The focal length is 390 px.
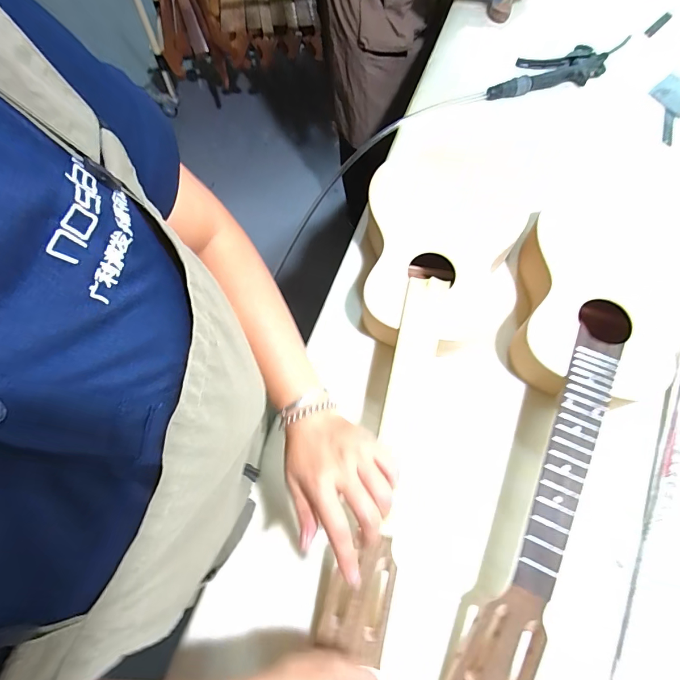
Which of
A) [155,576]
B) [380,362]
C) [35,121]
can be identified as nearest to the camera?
[35,121]

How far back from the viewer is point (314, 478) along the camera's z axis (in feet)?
1.04

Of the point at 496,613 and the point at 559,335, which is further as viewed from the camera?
the point at 559,335

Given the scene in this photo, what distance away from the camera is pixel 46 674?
0.473ft

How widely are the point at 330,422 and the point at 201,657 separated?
267 millimetres

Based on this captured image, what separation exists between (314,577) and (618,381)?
14.90 inches

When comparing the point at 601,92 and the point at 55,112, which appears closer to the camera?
the point at 55,112

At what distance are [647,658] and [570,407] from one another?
24.4cm

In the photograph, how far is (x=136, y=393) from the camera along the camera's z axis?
0.17 metres

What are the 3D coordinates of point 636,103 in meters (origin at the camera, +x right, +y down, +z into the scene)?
(0.491, -0.393, 0.641)

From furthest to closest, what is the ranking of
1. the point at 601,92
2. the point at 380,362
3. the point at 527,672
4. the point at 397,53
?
the point at 397,53 → the point at 601,92 → the point at 380,362 → the point at 527,672

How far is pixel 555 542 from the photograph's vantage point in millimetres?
358

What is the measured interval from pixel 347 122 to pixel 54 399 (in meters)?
1.12

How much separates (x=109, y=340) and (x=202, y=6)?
7.042 feet

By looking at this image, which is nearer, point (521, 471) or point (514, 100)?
point (521, 471)

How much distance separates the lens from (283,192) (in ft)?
6.13

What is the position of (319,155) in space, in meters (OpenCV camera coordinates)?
(-0.092, -0.820, 1.715)

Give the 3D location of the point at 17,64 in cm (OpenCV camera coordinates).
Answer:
(-11.8, -10.1, 14.2)

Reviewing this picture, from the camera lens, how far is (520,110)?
0.66 m

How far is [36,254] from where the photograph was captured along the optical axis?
0.14 meters

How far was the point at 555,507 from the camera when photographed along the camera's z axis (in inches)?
14.45

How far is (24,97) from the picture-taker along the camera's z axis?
0.15 metres

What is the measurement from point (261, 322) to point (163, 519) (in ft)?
0.66
